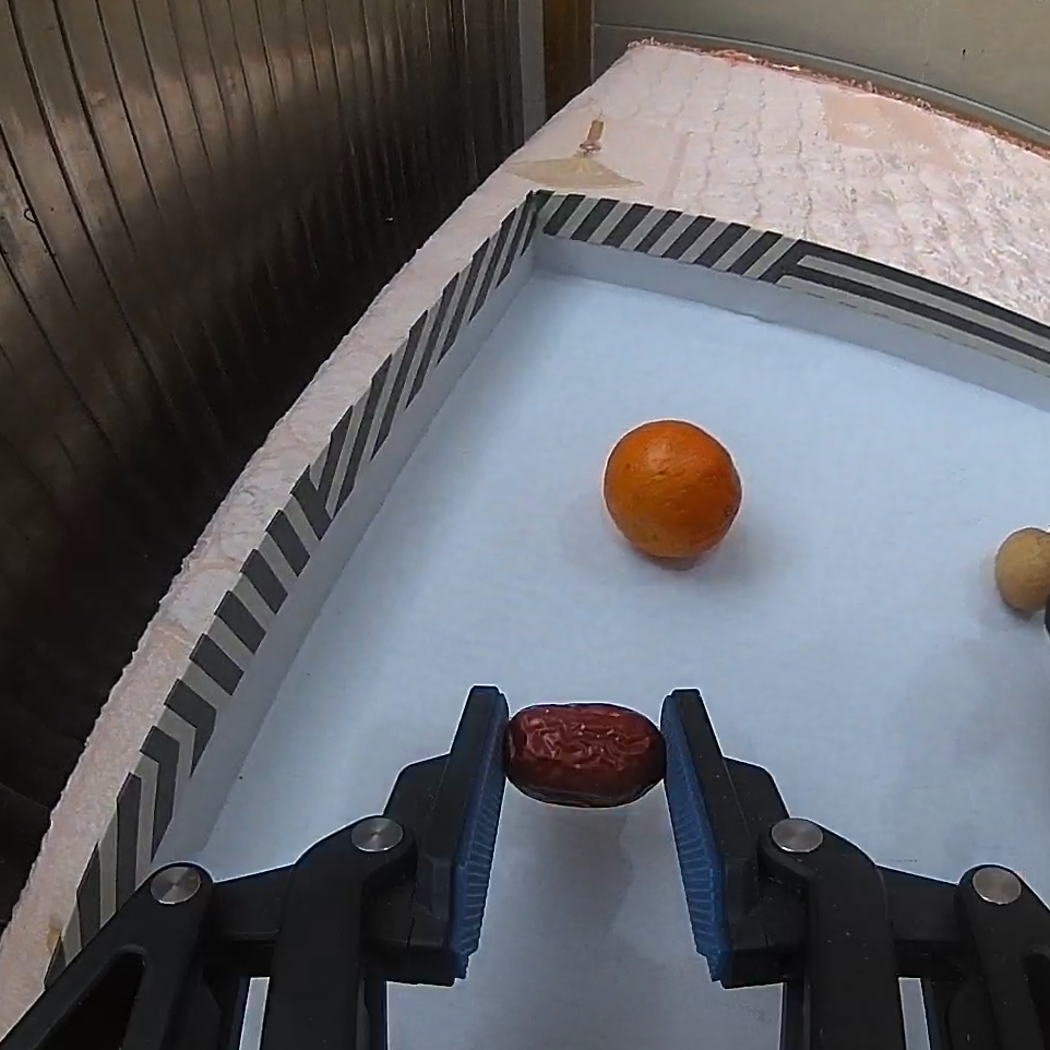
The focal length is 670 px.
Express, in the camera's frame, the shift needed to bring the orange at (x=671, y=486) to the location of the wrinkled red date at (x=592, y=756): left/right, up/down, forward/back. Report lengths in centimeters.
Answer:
left by 1.9, down by 4.9 and back by 4.3
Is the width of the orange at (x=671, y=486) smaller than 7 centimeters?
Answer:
Yes.
